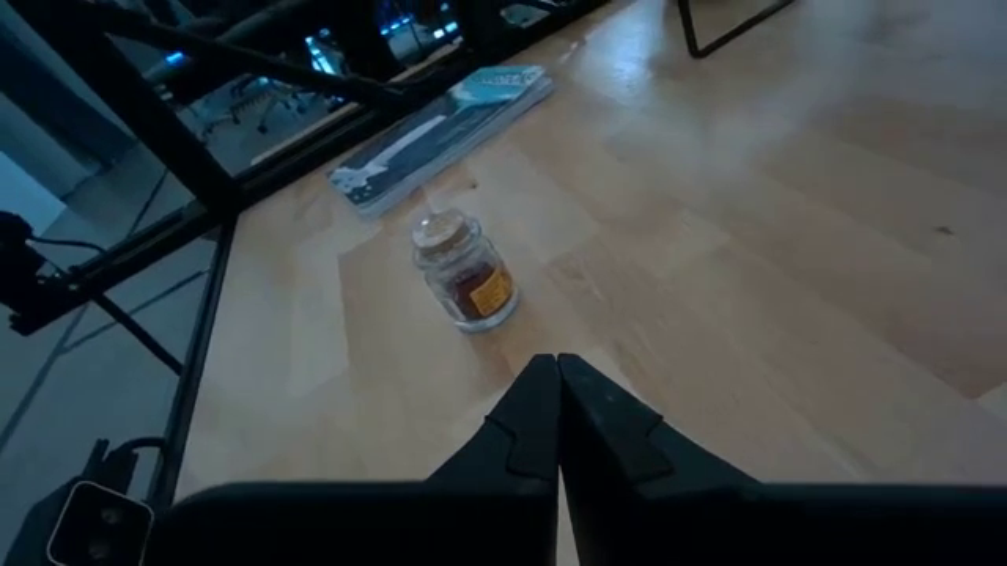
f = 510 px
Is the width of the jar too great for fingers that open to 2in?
No.
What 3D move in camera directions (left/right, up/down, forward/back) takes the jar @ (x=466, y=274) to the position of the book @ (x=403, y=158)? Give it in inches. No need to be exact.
3in left, then 4in up, then 9in forward.
